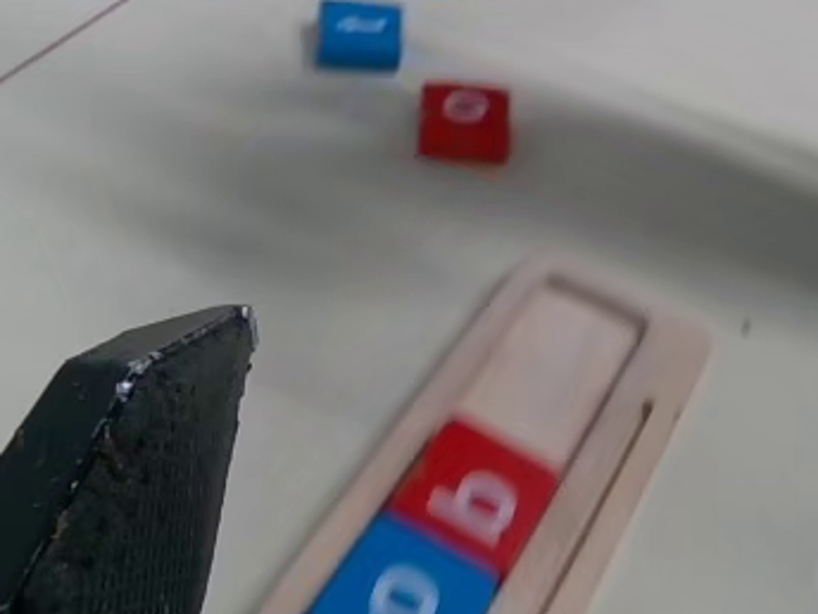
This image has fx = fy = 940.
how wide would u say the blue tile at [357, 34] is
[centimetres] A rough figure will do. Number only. 3
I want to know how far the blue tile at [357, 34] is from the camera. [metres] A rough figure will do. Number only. 0.33
